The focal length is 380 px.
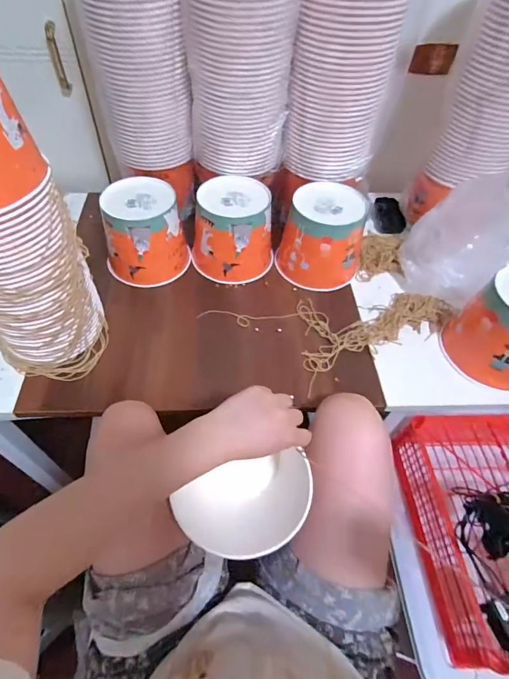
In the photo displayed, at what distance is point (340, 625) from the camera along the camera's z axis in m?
0.447

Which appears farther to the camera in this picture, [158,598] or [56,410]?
[56,410]

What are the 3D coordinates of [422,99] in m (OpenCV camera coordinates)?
(0.315, -0.452, 0.745)

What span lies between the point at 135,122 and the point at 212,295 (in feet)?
1.083

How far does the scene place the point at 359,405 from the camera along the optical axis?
1.650 feet

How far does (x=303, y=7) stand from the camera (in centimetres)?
56.8

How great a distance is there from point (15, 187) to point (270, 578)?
22.85 inches

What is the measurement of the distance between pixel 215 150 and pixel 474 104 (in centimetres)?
43.0

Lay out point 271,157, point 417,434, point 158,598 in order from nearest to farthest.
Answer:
point 158,598
point 271,157
point 417,434

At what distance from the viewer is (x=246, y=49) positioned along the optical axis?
0.596 m

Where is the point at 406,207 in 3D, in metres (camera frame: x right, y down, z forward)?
(0.326, -0.283, 0.846)

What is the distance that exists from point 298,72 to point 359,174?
0.201 m

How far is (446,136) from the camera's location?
697mm

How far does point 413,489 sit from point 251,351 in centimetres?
57.3

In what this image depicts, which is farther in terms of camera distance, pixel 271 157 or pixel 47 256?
pixel 271 157

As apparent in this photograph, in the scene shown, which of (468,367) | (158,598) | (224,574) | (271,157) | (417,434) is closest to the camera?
(158,598)

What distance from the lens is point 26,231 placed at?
438 millimetres

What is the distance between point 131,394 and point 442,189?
662 millimetres

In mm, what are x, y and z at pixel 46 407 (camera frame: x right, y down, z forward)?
(-313, 103, 549)

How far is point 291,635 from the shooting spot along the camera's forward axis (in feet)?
1.449

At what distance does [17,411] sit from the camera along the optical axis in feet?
1.783

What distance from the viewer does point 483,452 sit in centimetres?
86.7

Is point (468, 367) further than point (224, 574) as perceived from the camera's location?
Yes
